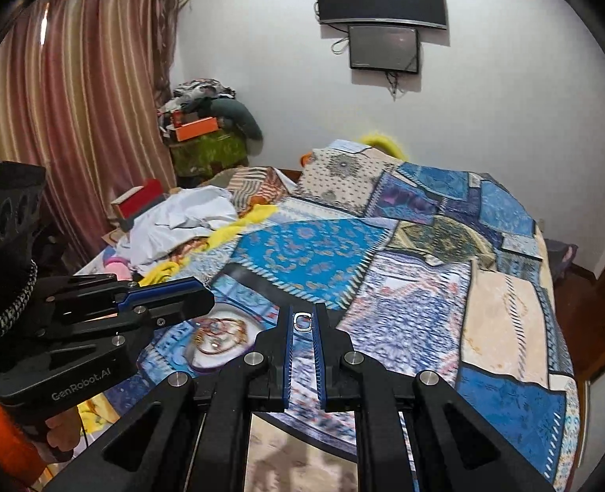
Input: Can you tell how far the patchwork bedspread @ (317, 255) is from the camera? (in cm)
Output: Roughly 39.9 cm.
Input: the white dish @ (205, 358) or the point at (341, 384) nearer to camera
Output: That's the point at (341, 384).
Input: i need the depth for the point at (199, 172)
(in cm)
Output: Roughly 155.6 cm from the viewpoint.
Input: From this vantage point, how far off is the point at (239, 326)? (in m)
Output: 0.273 m.
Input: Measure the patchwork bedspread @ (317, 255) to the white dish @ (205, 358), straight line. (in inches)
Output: ~9.4 in
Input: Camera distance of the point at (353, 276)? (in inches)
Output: Roughly 14.1 in.
